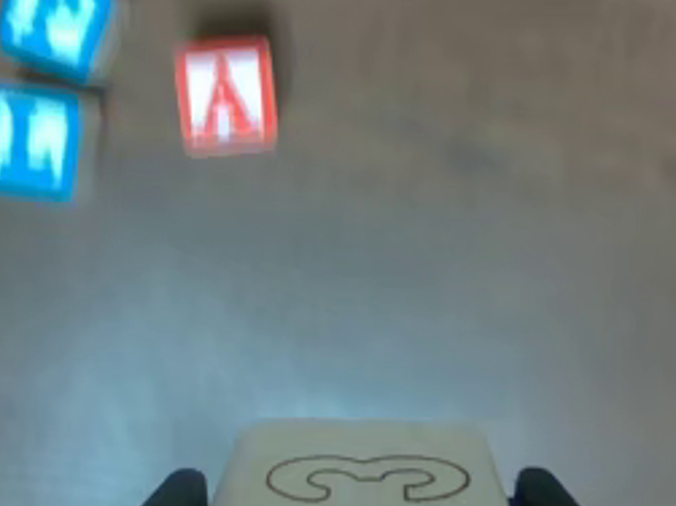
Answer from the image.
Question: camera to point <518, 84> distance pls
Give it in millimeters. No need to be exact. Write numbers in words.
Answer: Three hundred six millimetres.

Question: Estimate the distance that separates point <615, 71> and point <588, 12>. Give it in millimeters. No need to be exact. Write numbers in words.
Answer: Twenty-three millimetres.

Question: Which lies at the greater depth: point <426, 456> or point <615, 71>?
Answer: Point <615, 71>.

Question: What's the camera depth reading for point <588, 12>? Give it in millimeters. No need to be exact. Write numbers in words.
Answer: Three hundred two millimetres.

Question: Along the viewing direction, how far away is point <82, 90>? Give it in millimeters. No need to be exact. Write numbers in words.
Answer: Three hundred millimetres.

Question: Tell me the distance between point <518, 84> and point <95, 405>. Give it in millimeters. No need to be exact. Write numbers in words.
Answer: One hundred ninety-one millimetres.

